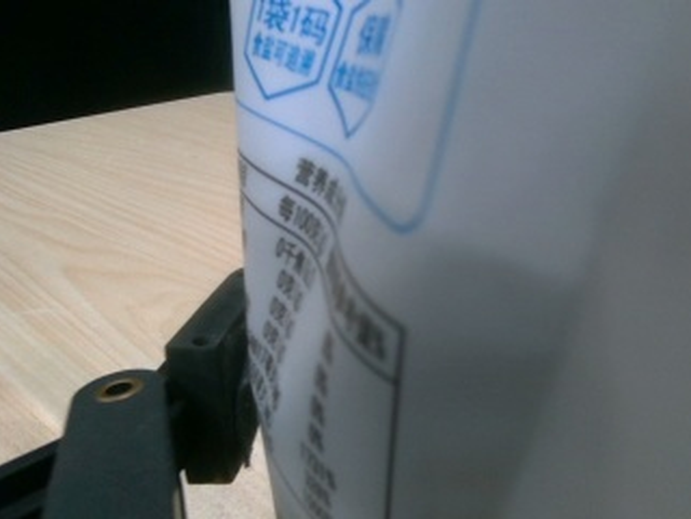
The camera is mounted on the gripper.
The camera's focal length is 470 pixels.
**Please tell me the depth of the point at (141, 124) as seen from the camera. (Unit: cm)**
48.7 cm.

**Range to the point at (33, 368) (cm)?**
19.4 cm.

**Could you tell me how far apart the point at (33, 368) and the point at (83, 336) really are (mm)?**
21 mm.

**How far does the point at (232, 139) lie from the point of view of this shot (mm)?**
439 mm.

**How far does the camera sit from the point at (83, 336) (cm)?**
21.0 cm.

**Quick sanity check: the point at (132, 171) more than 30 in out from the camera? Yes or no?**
No.

